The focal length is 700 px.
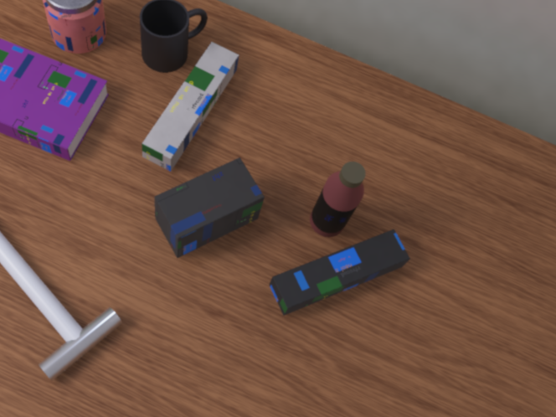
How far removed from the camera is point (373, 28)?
4.128 ft

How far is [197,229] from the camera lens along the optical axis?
2.898 ft

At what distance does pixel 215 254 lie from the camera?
3.121ft

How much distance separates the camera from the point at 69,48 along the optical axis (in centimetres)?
103.3

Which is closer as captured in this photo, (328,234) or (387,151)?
(328,234)

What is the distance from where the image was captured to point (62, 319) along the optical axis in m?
0.860

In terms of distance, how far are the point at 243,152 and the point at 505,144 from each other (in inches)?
16.04

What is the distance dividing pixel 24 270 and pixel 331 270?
398 millimetres

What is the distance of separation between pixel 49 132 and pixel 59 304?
9.55 inches

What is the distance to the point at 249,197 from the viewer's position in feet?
2.987

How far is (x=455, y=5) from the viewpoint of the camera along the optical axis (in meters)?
1.141

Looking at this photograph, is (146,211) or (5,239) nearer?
(5,239)

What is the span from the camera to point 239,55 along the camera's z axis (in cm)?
109.0

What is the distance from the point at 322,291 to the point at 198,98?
0.331 m

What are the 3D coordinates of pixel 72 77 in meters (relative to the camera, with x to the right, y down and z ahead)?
(-0.296, -0.189, 0.990)

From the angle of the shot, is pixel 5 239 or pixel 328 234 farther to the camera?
pixel 328 234

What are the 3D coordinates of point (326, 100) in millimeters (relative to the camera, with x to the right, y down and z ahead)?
(74, -167, 1079)
